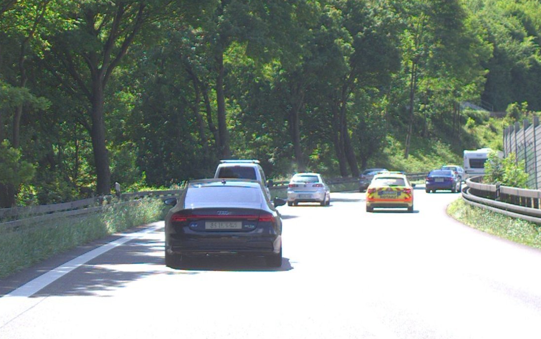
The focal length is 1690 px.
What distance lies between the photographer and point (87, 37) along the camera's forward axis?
57.7 meters

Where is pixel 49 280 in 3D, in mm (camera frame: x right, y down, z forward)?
(-2997, 1489, 22802)

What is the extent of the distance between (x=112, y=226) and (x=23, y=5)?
1299 cm

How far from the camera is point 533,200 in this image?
46016 millimetres

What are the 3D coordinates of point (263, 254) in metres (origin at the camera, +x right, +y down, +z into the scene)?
(-0.11, 1.32, 26.24)

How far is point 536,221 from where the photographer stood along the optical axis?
40.4m

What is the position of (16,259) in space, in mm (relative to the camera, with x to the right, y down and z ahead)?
(-3628, 1271, 23916)

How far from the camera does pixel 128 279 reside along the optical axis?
23.1 metres

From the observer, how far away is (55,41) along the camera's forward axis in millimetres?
55555

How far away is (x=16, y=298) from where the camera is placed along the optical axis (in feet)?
64.9

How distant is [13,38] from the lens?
48921mm

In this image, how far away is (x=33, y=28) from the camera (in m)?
54.2

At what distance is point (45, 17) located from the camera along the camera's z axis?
2173 inches
